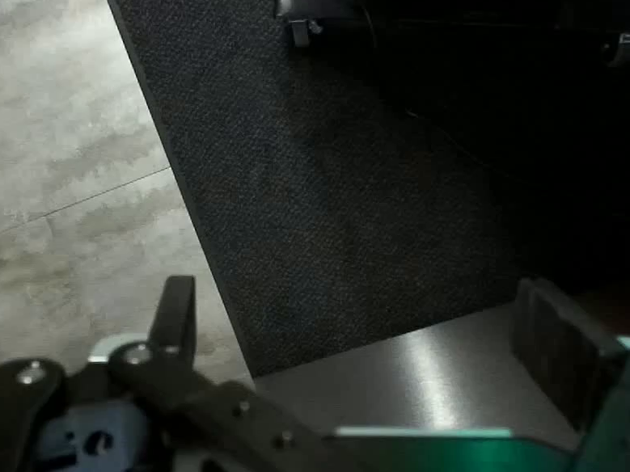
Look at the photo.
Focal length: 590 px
What's the distance to point x=480, y=165 from the camera position (centimeters)? Format: JSON

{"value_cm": 116}

Tell me the distance between the camera and point x=308, y=201. In centimeters, please. Format: JSON

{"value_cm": 118}

Could you estimate how much farther point x=62, y=348 is from the camera than point x=405, y=127 (centimeters)? Format: JSON

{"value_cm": 29}

